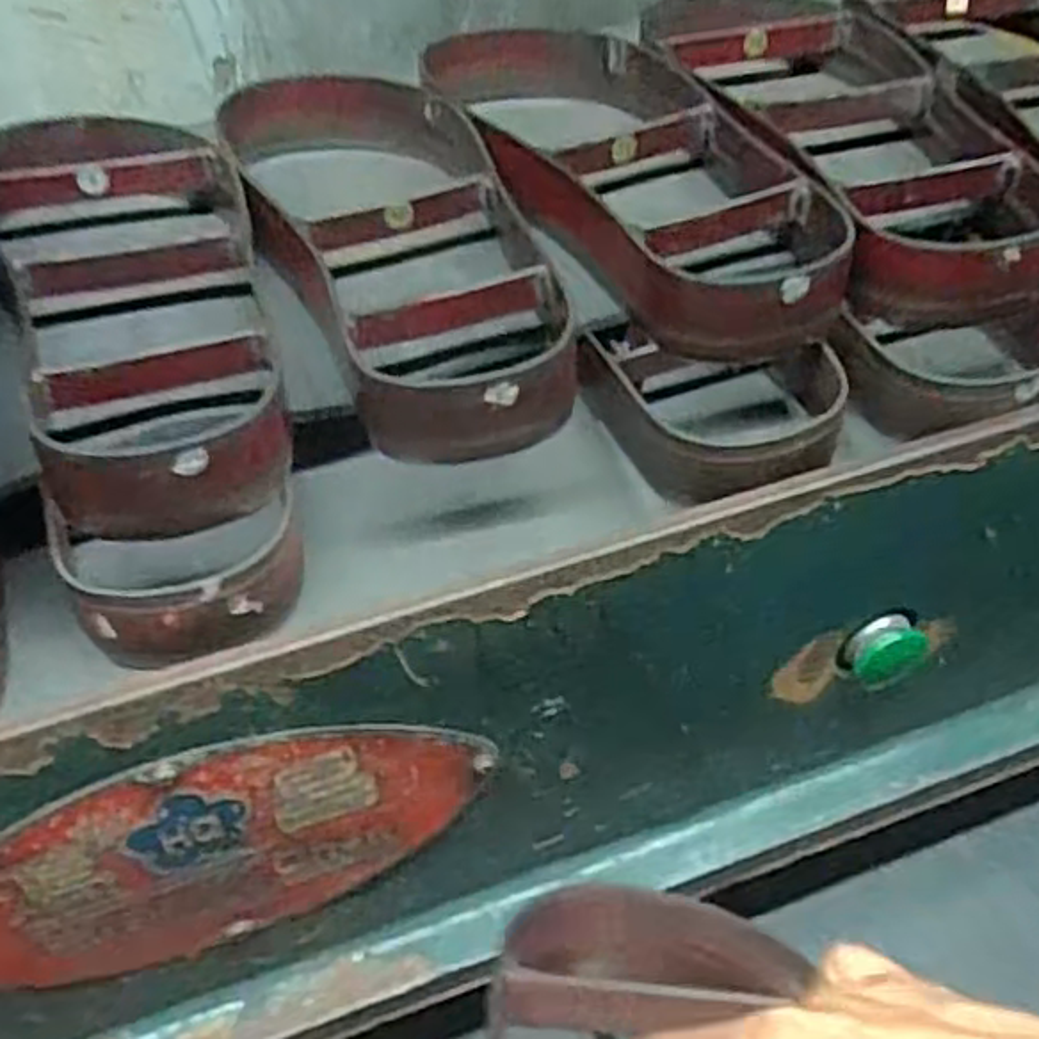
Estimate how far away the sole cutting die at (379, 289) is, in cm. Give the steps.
Endpoints: (298, 76), (513, 454)
Real span ≈ 19.6 cm
Apparent span = √((513 - 298)² + (454 - 76)²) = 435 px
Focal length ≈ 1090 px
Distance = focal length × real span / apparent span = 1090 × 19.6 / 435 = 49.1 cm
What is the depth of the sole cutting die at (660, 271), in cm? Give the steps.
Endpoints: (465, 33), (811, 342)
Real span ≈ 22.3 cm
Apparent span = √((811 - 465)² + (342 - 33)²) = 464 px
Distance = focal length × real span / apparent span = 1090 × 22.3 / 464 = 52.4 cm
